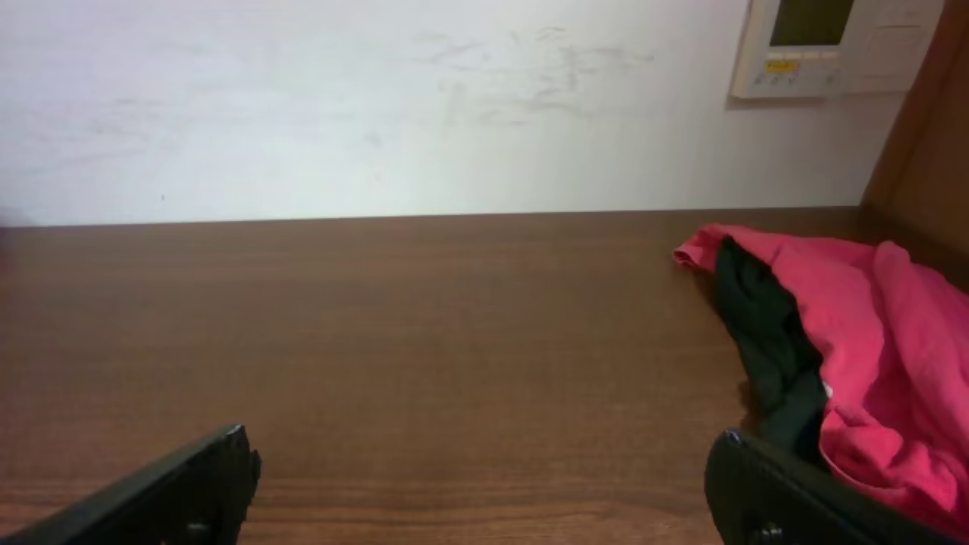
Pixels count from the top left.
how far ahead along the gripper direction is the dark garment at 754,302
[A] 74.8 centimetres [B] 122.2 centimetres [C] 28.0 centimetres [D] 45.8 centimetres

C

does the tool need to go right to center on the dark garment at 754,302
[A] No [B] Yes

B

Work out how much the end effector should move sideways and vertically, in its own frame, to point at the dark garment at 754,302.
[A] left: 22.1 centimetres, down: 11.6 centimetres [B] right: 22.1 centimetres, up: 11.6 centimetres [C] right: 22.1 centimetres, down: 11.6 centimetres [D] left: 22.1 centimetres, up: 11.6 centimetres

C

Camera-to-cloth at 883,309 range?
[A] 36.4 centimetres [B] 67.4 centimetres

A

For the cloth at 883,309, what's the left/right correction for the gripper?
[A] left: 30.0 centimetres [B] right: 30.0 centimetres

B

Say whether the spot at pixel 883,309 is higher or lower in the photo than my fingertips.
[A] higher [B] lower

A

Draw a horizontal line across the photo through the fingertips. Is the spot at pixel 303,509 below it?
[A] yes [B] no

A

